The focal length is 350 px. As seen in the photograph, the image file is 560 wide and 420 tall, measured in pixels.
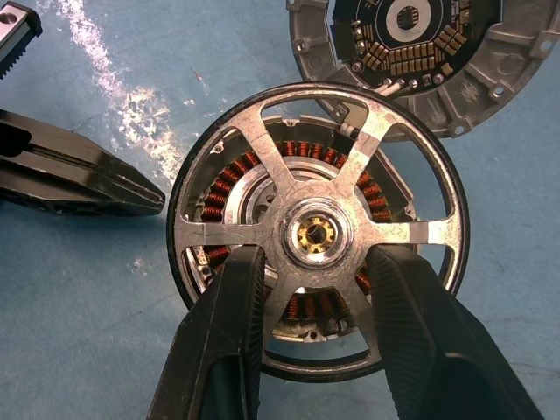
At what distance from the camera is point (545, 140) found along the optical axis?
201 millimetres

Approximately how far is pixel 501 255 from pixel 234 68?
178mm

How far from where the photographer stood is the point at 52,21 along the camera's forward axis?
0.691 ft

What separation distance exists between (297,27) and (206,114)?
0.238 feet

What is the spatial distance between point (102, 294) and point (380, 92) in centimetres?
14.6

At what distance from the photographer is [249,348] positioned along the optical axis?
0.200 ft

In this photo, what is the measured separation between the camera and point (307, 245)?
0.092 m

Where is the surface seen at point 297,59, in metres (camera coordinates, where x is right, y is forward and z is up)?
(0.009, 0.148, 0.065)

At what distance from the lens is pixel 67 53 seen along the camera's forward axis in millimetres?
202

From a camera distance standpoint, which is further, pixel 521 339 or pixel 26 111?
pixel 26 111

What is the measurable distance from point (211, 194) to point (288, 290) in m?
0.040

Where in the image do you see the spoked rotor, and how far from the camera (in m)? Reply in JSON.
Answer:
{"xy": [315, 231], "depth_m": 0.092}

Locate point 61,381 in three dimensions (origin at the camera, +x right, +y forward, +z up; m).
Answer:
(-0.087, 0.138, -0.069)

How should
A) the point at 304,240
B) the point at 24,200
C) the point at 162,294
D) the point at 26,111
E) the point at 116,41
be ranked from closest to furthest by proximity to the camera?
the point at 304,240
the point at 24,200
the point at 162,294
the point at 26,111
the point at 116,41

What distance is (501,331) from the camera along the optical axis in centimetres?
15.7

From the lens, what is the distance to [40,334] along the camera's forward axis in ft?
0.473

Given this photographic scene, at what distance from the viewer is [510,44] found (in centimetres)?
11.3

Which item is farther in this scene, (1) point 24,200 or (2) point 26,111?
(2) point 26,111
